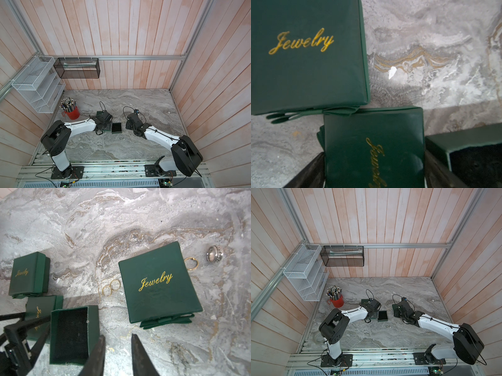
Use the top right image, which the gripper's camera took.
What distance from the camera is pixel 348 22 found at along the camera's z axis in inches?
2.81

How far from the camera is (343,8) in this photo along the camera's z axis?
72 millimetres

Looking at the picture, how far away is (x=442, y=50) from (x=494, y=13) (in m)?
0.06

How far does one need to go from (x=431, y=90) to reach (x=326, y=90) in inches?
3.79

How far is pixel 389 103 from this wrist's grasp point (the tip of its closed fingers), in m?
0.05

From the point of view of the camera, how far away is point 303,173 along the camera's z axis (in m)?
0.07

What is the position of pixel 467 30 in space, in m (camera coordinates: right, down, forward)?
(0.092, -0.060, 0.110)

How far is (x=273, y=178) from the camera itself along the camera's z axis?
0.10 metres

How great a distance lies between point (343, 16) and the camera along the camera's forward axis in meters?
0.07

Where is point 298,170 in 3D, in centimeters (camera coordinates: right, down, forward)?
(-7.9, 7.3, 10.4)

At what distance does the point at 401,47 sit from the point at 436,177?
0.349 ft

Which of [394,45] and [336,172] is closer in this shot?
[336,172]

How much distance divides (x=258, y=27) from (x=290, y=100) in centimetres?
5.1

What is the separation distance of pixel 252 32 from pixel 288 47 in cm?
2.6

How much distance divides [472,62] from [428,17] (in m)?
0.06

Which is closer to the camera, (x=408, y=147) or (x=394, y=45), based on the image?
(x=408, y=147)

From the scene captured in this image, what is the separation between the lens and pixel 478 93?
109mm

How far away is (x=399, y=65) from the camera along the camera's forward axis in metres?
0.11

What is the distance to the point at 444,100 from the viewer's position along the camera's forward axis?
0.11m

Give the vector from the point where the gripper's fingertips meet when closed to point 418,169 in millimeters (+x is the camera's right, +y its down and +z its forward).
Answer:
(34, 4, -11)

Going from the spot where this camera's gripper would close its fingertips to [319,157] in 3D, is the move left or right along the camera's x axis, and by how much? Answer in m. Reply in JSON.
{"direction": "left", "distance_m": 0.043}

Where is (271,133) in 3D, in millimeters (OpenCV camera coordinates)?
(-106, 38, 104)

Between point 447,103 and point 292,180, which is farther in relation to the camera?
point 447,103

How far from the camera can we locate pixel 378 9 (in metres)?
0.11
